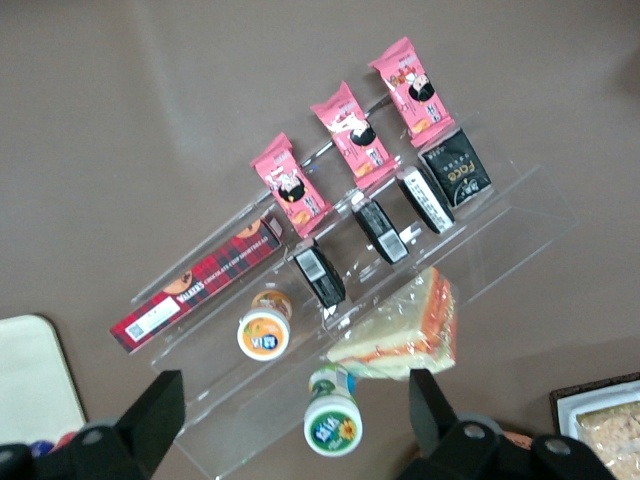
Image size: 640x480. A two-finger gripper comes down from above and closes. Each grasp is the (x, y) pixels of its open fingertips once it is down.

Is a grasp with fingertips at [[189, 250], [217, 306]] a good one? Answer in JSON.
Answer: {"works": true}

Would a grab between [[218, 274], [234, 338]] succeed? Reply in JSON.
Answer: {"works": false, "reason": "finger_hits_object"}

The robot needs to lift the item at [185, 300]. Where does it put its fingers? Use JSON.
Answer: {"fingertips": [[184, 262], [215, 301]]}

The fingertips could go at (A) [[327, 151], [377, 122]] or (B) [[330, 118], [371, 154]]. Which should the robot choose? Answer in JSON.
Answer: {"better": "A", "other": "too_narrow"}

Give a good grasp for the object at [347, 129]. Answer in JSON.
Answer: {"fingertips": [[329, 152], [374, 122]]}

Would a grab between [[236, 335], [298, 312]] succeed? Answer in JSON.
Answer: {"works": true}

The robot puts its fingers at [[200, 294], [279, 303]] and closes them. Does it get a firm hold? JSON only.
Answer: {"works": false, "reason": "finger_hits_object"}

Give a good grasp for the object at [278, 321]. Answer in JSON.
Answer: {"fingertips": [[235, 313], [298, 336]]}

